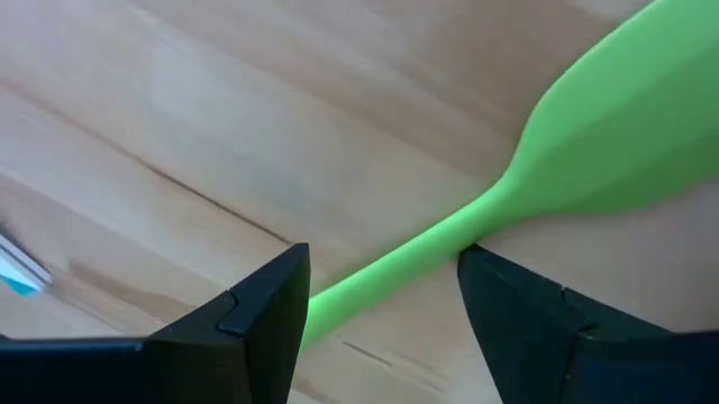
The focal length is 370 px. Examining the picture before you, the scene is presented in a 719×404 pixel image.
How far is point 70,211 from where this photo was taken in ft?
0.446

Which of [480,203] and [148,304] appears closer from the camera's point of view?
[480,203]

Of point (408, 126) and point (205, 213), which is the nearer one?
point (408, 126)

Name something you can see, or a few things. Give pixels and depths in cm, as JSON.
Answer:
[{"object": "handle", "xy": [388, 273], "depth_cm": 10.8}, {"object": "green spatula", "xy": [607, 147], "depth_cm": 8.0}]

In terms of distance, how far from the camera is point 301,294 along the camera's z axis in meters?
0.092

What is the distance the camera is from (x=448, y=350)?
12.0 centimetres

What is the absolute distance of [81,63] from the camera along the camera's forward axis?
10.4 centimetres

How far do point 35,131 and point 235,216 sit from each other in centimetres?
7.5

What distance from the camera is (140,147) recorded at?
113 mm

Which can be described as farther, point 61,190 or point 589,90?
point 61,190

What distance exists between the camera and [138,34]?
0.095m

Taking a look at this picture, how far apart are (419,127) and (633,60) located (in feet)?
0.145

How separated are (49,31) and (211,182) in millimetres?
60

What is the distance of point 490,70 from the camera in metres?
0.079

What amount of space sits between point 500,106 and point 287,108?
5.2 centimetres

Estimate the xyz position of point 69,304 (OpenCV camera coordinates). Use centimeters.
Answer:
(-13.4, 4.9, 16.8)

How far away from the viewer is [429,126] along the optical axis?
0.088 m

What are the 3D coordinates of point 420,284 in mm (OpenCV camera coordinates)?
(19, 26, 111)
